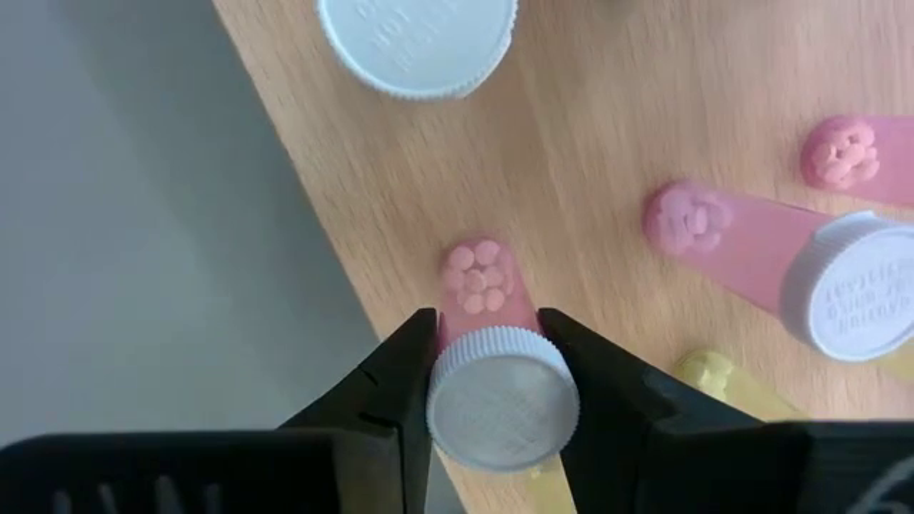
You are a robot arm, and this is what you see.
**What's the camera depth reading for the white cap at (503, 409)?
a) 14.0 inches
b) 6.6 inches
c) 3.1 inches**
c) 3.1 inches

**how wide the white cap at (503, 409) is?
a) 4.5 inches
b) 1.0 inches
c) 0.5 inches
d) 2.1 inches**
b) 1.0 inches

